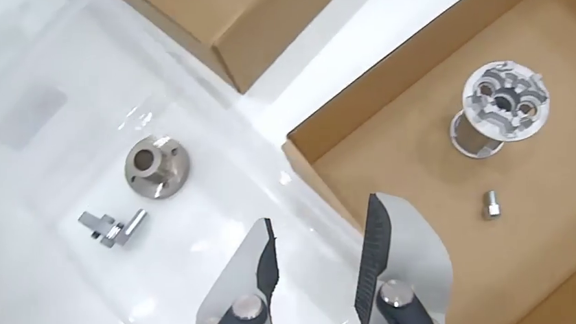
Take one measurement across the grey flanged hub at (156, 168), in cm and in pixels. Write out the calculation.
Actual size ≈ 5.3 cm
Endpoints: (124, 166), (188, 170)
Size in pixels = √((188 − 124)² + (170 − 166)²) = 64 px
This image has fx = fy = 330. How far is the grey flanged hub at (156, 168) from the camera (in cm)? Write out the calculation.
Distance from the camera = focal length × actual size / size in pixels = 330 × 5.3 / 64 = 27.3 cm
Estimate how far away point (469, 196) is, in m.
0.269
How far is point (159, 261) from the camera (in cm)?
28.1
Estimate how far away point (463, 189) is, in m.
0.270
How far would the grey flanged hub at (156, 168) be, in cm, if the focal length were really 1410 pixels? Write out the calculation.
Distance from the camera = focal length × actual size / size in pixels = 1410 × 5.3 / 64 = 116.8 cm
